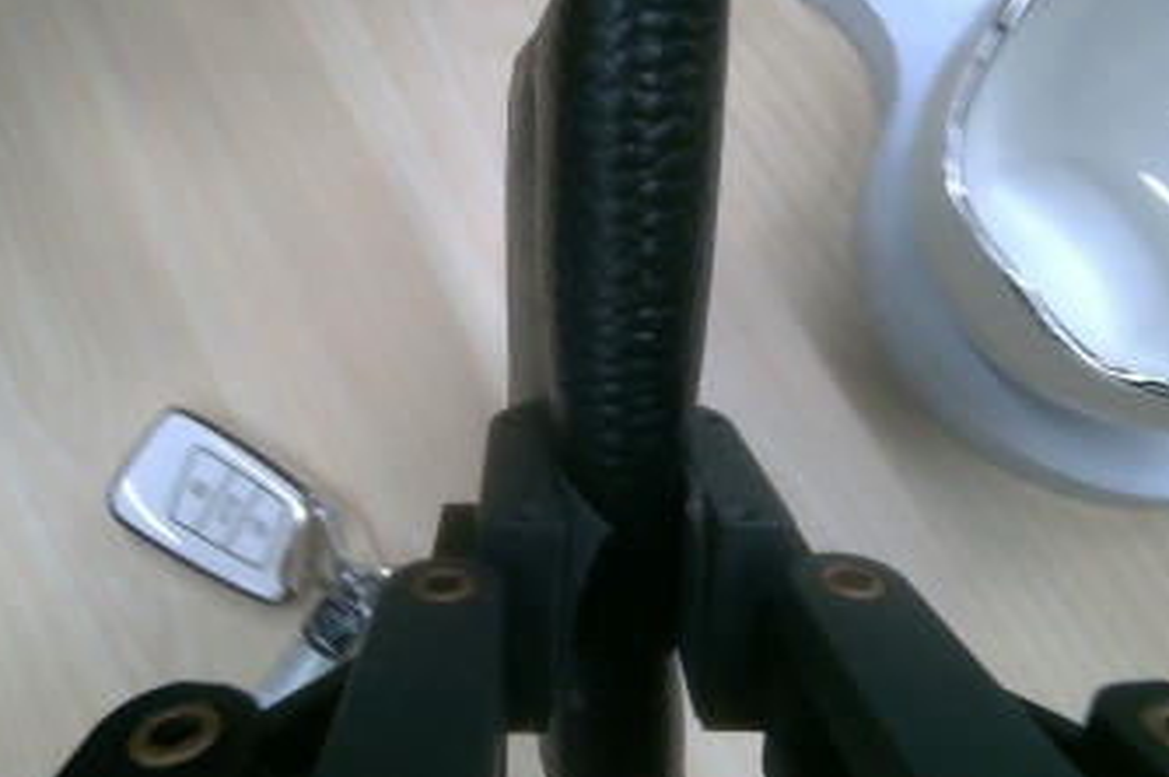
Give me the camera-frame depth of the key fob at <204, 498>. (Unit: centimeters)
The depth is 22.3 cm.
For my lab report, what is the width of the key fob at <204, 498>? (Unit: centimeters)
Maybe 3.6 cm.
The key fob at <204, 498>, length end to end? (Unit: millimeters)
Maybe 64 mm.
